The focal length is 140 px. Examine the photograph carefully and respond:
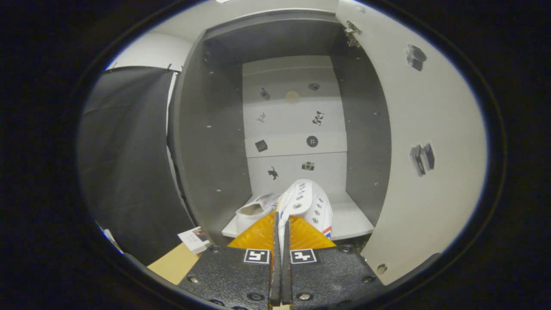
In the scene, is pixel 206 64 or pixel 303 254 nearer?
pixel 303 254

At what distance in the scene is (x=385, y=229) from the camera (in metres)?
0.166

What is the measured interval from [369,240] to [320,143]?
1.131 ft

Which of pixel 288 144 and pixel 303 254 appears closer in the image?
pixel 303 254

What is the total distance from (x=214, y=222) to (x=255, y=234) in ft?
0.715

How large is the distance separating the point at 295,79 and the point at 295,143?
0.255m

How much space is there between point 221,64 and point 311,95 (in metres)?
0.304

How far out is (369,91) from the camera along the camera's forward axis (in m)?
0.206

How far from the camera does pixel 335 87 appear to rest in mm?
389

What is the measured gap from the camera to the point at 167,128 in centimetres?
79.2

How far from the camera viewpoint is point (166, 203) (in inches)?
28.33

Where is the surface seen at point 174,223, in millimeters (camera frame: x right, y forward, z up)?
(-791, 727, -542)

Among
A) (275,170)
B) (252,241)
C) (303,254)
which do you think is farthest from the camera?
(275,170)

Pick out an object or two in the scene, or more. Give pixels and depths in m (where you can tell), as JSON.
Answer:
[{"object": "shelf", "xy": [353, 219], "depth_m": 0.279}, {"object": "white canvas shoe", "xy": [308, 203]}]

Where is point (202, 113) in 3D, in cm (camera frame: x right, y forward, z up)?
(-16.1, 24.8, 11.4)

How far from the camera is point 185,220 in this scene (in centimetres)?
83.0

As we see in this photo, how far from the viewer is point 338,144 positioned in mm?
416

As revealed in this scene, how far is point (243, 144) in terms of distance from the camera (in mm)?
448
